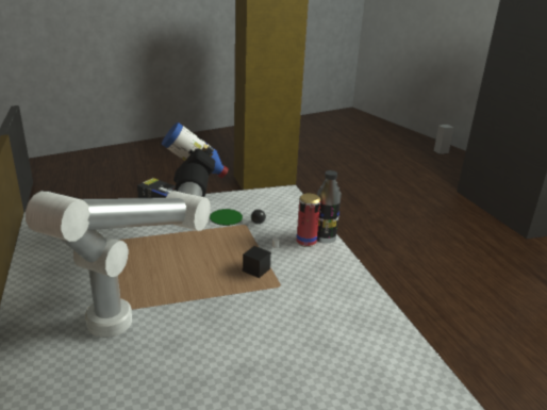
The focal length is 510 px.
**Question:** Estimate the distance between the camera and the coaster near <226, 216>. Answer in a sentence.
**Answer:** Relative to the camera, the coaster near <226, 216> sits at a depth of 1.47 m.

**Question:** So how far is the bottle near <329, 209> from the coaster near <226, 216>? Answer in a sentence.
**Answer:** Measured in 3D, the distance from the bottle near <329, 209> to the coaster near <226, 216> is 0.31 m.

**Question:** How far back from the lens is the bottle near <329, 209>? Answer in a sentence.
**Answer:** Judging by eye, the bottle near <329, 209> is 1.32 m from the camera.

**Question:** Which one is more distant from the lens: the point at <187, 292> or the point at <322, 209>? Answer in a sentence.
**Answer:** Between the point at <322, 209> and the point at <187, 292>, the one that lies farther from the camera is the point at <322, 209>.

